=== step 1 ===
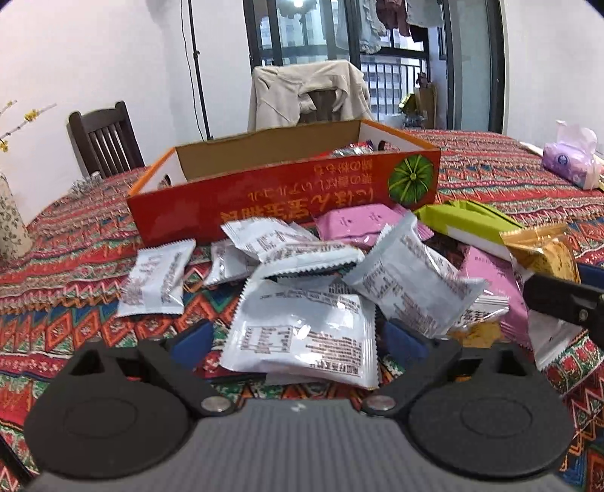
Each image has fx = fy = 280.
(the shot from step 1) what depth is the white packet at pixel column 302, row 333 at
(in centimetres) approximately 14.7 centimetres
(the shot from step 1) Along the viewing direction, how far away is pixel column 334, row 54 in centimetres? approximately 172.9 centimetres
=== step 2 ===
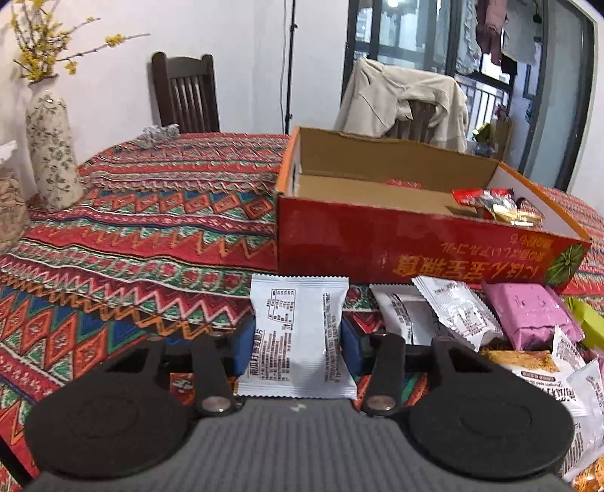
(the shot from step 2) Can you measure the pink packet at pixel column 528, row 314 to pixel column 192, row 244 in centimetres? approximately 29.6 centimetres
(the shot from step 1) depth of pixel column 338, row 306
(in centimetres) approximately 15.8 centimetres
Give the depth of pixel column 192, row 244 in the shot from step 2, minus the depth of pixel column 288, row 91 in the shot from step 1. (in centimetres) -82.5 centimetres
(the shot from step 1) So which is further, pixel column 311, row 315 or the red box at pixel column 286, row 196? the red box at pixel column 286, row 196
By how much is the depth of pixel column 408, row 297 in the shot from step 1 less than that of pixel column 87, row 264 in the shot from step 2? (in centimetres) 6.2 centimetres
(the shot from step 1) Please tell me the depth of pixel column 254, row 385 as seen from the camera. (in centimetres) approximately 14.7 centimetres
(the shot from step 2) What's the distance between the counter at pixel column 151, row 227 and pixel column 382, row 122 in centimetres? approximately 102.3 centimetres
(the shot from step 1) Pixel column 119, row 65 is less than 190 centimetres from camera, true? yes
